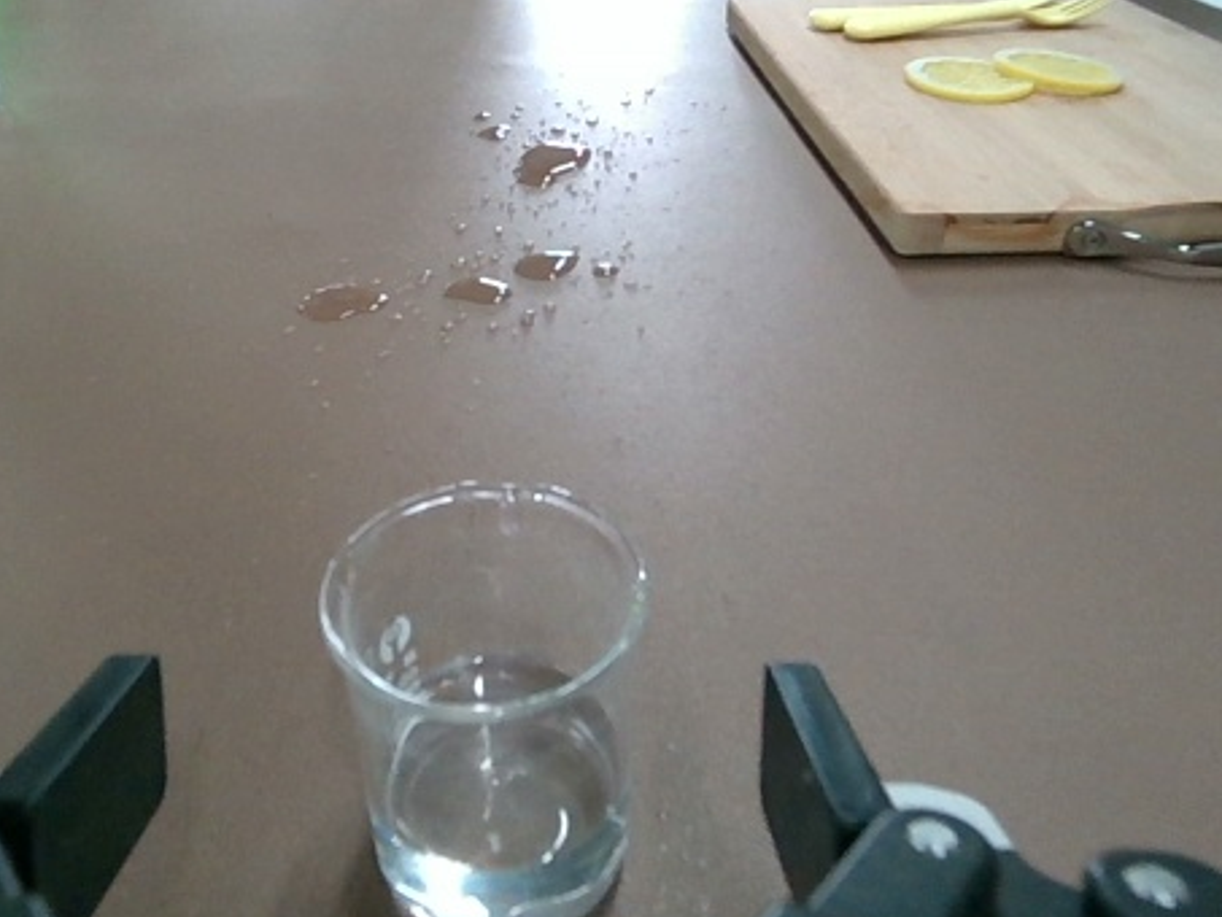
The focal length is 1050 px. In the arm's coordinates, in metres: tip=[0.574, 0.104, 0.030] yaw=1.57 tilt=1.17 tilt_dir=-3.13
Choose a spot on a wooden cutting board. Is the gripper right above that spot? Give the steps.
Wooden cutting board: pixel (1215, 149)
Going straight down, the gripper lands at: (484, 809)
Offset right in the picture ≈ 0.282 m
Offset up in the picture ≈ 0.274 m
Picture right, in the arm's axes = (cos(yaw), sin(yaw)) = (cos(1.57), sin(1.57)) = (0.001, 1.000)
Picture up, in the arm's axes = (-sin(yaw), cos(yaw)) = (-1.000, 0.001)
Move = offset right * picture right + offset up * picture up = 0.282 * (0.001, 1.000) + 0.274 * (-1.000, 0.001) = (-0.274, 0.282) m
Target = tip + move = (0.574, 0.104) + (-0.274, 0.282) = (0.300, 0.386) m
Distance to move = sqrt((-0.274)^2 + 0.282^2) = 0.393 m
Lined up (within 0.02 m)? 0.393 >= 0.02, so no
